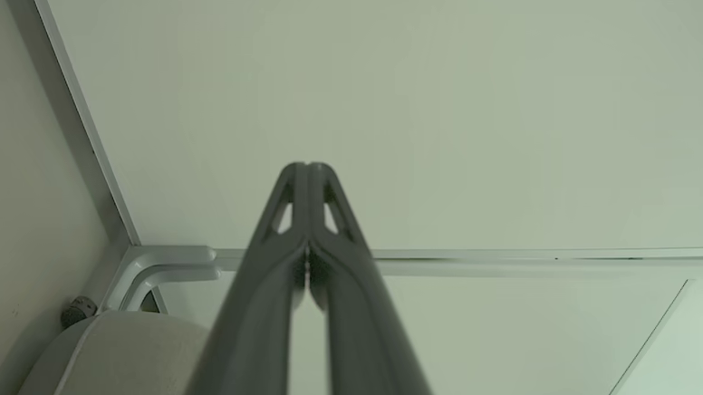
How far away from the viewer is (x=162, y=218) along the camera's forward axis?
0.817 meters

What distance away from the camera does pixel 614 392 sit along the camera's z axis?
3.706ft

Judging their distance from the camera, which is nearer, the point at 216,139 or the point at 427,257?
the point at 216,139

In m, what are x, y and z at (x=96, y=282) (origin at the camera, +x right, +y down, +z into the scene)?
(-0.508, 0.172, 0.844)

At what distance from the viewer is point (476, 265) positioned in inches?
34.38

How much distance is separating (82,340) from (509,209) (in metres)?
0.738

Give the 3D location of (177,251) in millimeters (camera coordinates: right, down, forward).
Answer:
(-351, 110, 874)

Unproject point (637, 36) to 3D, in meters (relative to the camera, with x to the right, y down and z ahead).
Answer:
(0.380, -0.215, 0.608)

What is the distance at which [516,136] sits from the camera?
708mm

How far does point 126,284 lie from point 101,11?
540mm

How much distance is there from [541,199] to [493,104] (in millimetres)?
210

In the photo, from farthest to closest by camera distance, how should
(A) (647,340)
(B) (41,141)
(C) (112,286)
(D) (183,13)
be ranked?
(A) (647,340), (C) (112,286), (B) (41,141), (D) (183,13)

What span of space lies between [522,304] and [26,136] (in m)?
0.944

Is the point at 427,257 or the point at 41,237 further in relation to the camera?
the point at 427,257

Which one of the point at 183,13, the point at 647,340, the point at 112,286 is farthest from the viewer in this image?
the point at 647,340

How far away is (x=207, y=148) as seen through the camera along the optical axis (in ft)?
2.368

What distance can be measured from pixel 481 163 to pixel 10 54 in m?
0.755

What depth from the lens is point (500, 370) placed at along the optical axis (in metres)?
1.076

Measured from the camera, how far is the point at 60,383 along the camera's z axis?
2.011ft

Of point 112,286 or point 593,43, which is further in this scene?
point 112,286

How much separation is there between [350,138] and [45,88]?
52.0cm

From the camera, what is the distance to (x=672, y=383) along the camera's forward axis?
1.103m

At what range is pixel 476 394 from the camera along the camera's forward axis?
1141 millimetres
